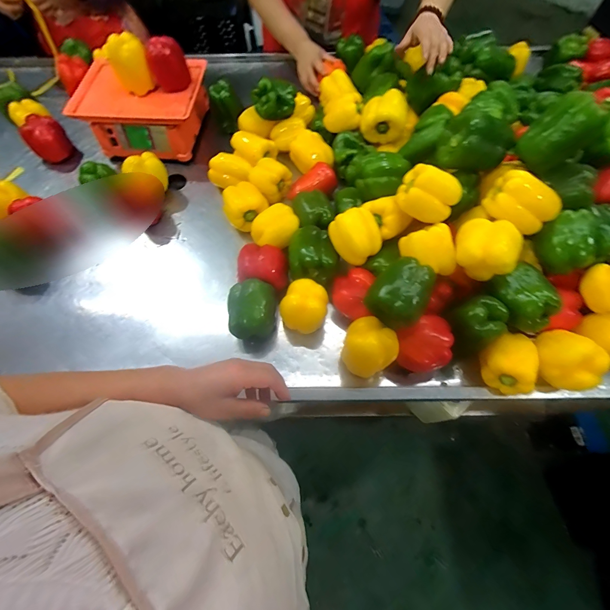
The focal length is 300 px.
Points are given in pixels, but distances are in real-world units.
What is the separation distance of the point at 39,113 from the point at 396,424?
1500 millimetres

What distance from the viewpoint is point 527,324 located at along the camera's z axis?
49.9cm

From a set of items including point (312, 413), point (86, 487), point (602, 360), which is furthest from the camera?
point (312, 413)

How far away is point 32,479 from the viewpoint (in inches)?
6.93

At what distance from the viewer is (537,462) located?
3.915 ft

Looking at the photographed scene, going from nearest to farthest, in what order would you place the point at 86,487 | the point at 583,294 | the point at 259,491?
the point at 86,487, the point at 259,491, the point at 583,294

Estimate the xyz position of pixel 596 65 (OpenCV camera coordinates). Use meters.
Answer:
(0.783, -0.643, 0.818)

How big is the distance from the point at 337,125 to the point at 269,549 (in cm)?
80.3

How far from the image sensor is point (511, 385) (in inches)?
19.57

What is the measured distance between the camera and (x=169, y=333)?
615 millimetres

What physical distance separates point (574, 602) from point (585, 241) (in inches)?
48.54

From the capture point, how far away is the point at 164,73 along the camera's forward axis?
28.37 inches

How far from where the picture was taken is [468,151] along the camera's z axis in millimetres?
503

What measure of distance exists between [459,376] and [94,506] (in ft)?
1.941

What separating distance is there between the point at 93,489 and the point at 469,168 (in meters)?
0.658

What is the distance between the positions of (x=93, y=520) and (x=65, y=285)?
0.623 meters

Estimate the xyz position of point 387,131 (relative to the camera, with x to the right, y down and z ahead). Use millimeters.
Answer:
(189, -395, 694)

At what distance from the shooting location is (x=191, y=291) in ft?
2.152

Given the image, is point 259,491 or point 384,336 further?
point 384,336

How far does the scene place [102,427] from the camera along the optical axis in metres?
0.231

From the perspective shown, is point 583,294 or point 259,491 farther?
point 583,294

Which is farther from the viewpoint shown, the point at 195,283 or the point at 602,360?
the point at 195,283

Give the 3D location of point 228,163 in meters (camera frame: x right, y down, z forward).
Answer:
(-0.181, -0.335, 0.719)
